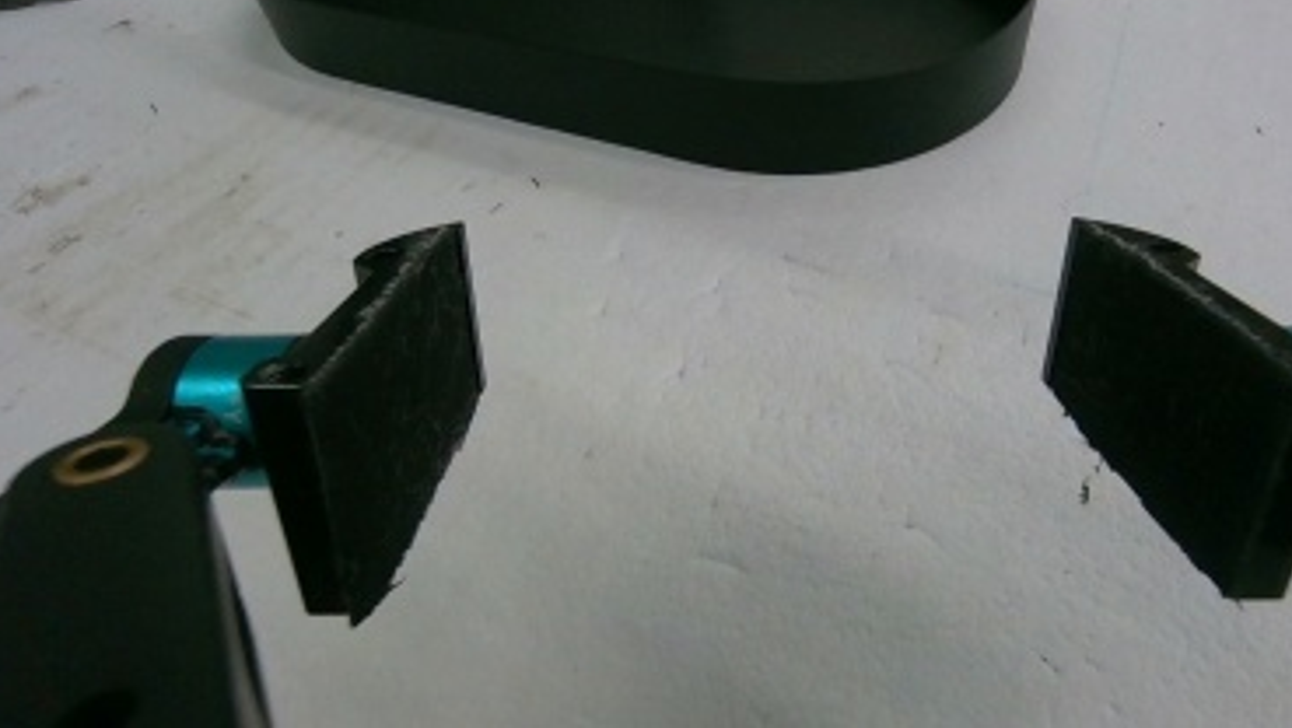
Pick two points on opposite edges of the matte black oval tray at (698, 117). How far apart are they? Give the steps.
Real size ≈ 24.8 cm
Edges: (274, 31), (1027, 31)
Apparent size = 1027 − 274 = 753 px
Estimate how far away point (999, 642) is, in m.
0.128
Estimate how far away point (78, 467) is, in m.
0.064
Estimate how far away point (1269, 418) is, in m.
0.071
